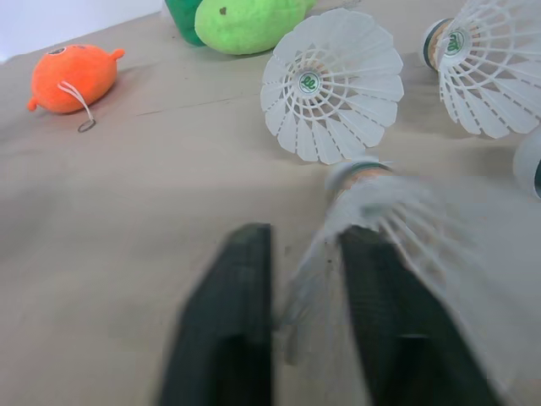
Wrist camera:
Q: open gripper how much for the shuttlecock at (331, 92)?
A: 71 mm.
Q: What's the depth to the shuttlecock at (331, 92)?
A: 171 mm.
